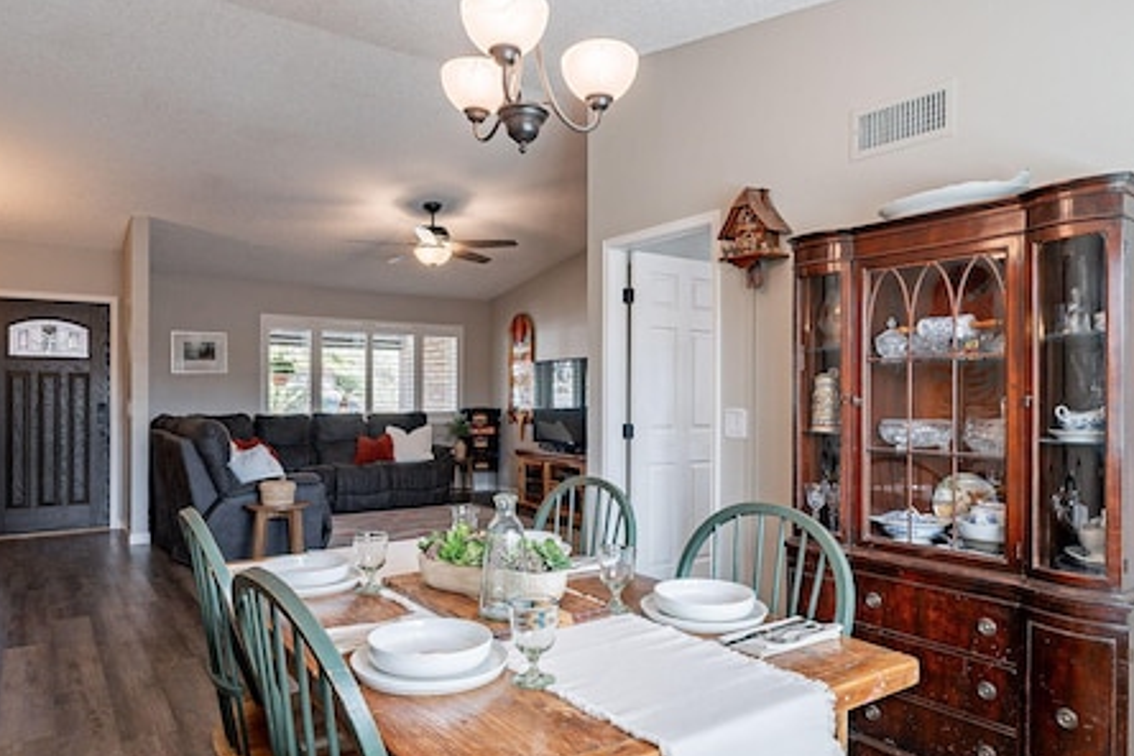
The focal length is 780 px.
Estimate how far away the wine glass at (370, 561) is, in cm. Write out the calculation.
Edge pixels: (371, 530), (371, 594)
True size: about 16.2 cm
Size in pixels = 594 - 530 = 64 px
Distance = focal length * true size / size in pixels = 780 * 16.2 / 64 = 197.4 cm
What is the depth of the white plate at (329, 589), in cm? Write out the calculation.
Edge pixels: (294, 591), (358, 579)
True size: about 16.3 cm
Size in pixels = sqrt((358 - 294)^2 + (591 - 579)^2) = 65 px
Distance = focal length * true size / size in pixels = 780 * 16.3 / 65 = 195.6 cm
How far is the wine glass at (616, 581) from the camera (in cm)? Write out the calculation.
Edge pixels: (616, 541), (616, 611)
True size: about 16.7 cm
Size in pixels = 611 - 541 = 70 px
Distance = focal length * true size / size in pixels = 780 * 16.7 / 70 = 186.1 cm
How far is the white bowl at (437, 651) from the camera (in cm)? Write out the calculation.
Edge pixels: (365, 642), (493, 642)
True size: about 24.1 cm
Size in pixels = 493 - 365 = 128 px
Distance = focal length * true size / size in pixels = 780 * 24.1 / 128 = 146.9 cm
